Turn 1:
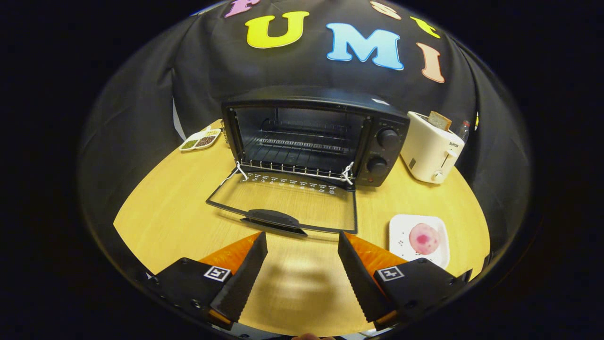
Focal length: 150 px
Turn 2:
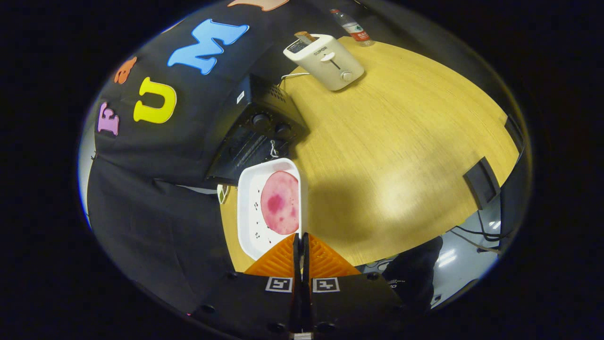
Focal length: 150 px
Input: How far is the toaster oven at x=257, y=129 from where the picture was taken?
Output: 0.320m
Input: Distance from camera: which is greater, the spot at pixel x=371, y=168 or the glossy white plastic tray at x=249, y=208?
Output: the spot at pixel x=371, y=168
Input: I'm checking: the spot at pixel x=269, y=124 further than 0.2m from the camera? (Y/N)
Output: Y
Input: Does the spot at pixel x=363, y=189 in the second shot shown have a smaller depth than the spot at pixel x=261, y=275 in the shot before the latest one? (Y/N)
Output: N
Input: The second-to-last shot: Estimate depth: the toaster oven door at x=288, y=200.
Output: 0.295m
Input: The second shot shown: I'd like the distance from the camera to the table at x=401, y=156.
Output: 0.239m
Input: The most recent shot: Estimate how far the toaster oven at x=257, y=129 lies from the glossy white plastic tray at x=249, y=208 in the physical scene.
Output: 0.201m
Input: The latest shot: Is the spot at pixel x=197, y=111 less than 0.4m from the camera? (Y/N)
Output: N
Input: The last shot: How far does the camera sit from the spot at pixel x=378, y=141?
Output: 0.277m
